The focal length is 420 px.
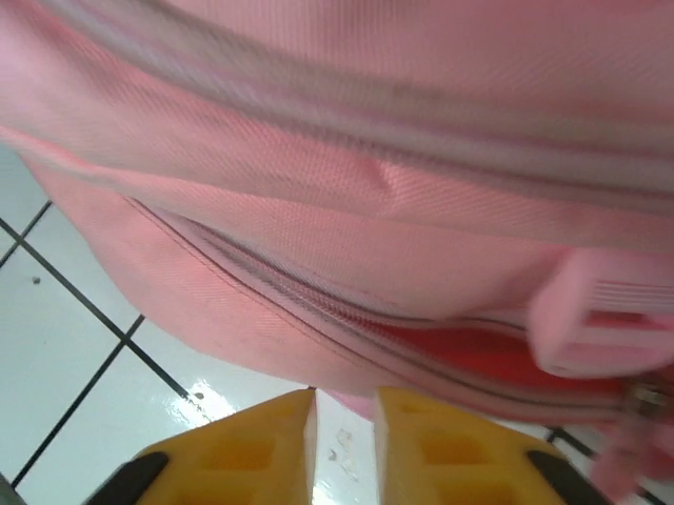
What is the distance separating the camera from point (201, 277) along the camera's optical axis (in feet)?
0.444

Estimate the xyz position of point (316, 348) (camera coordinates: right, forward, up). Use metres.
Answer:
(-0.006, 0.124, -0.027)

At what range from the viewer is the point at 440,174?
0.066 m

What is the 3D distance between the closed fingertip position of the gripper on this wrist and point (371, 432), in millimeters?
117

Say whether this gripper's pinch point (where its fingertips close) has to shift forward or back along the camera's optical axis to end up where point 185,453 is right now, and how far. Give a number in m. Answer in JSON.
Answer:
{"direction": "back", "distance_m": 0.029}

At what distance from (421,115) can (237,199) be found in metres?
0.036

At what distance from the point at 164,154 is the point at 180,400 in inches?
7.23

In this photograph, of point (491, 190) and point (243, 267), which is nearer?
point (491, 190)

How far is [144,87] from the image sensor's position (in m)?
0.063

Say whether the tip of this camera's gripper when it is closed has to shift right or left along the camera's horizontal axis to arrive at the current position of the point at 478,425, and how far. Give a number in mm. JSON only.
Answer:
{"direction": "right", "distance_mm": 22}

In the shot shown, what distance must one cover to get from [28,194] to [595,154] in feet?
1.007

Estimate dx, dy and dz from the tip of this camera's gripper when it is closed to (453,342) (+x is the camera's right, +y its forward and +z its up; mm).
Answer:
(32, 27, 10)

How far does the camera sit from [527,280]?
0.090 m

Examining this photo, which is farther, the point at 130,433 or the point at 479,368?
the point at 130,433

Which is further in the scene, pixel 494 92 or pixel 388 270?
pixel 388 270

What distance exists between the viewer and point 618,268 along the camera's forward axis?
3.00 inches

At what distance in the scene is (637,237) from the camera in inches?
2.85

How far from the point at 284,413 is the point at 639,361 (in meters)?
0.078

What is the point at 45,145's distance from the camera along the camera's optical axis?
75mm

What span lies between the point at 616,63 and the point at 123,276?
0.531 feet

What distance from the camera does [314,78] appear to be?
59 mm

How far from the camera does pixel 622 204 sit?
68 millimetres

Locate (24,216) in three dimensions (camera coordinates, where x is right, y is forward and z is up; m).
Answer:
(-0.195, 0.257, 0.026)

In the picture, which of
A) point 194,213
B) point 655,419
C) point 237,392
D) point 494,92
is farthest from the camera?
point 237,392

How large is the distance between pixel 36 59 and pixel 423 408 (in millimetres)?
87

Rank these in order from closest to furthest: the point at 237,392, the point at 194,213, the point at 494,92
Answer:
the point at 494,92, the point at 194,213, the point at 237,392

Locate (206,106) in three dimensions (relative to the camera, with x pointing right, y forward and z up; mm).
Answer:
(-20, 62, 23)
